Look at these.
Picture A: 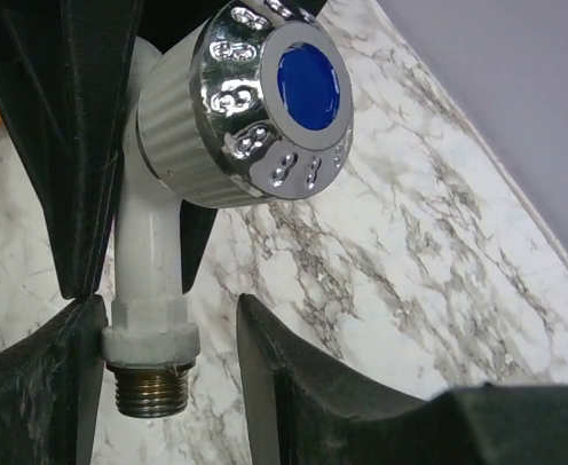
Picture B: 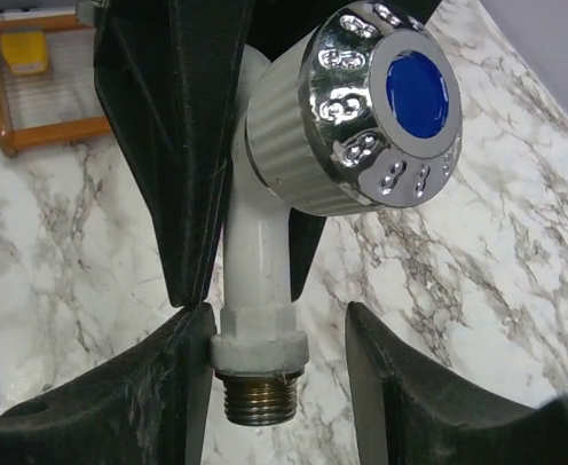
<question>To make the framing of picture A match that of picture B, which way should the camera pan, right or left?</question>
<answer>left</answer>
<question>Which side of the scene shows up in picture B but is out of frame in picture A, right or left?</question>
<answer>left</answer>
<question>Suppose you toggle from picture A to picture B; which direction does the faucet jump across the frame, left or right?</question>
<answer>right</answer>
